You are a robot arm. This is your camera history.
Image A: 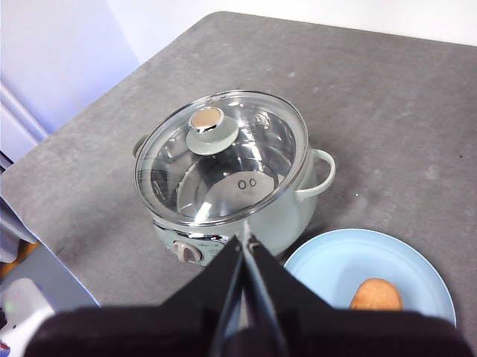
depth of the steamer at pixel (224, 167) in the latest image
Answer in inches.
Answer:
The steamer at pixel (224, 167) in the latest image appears at a camera distance of 21.9in.
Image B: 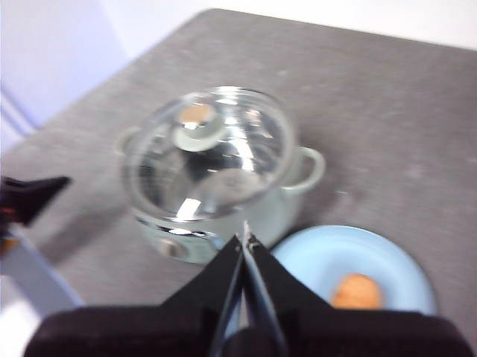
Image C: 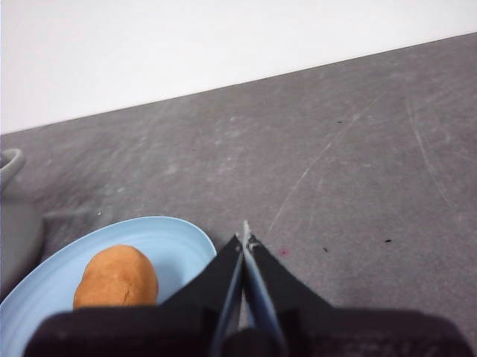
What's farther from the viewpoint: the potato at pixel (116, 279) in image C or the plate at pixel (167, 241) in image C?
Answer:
Of the potato at pixel (116, 279) in image C and the plate at pixel (167, 241) in image C, the camera is farther from the plate.
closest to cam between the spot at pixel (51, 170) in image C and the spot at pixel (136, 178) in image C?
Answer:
Comparing the spot at pixel (51, 170) in image C and the spot at pixel (136, 178) in image C, the smaller distance from the camera belongs to the spot at pixel (136, 178) in image C.
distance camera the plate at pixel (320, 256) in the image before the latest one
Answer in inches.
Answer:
The depth of the plate at pixel (320, 256) in the image before the latest one is 17.9in.
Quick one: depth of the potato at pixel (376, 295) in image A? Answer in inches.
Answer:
The distance between the lens and the potato at pixel (376, 295) in image A is 14.3in.
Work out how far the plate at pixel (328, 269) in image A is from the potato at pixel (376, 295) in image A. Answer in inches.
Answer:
As the crow flies, the plate at pixel (328, 269) in image A to the potato at pixel (376, 295) in image A is 3.5in.
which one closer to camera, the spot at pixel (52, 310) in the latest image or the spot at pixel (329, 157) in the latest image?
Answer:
In the comparison between the spot at pixel (52, 310) in the latest image and the spot at pixel (329, 157) in the latest image, the closer to the camera is the spot at pixel (52, 310) in the latest image.
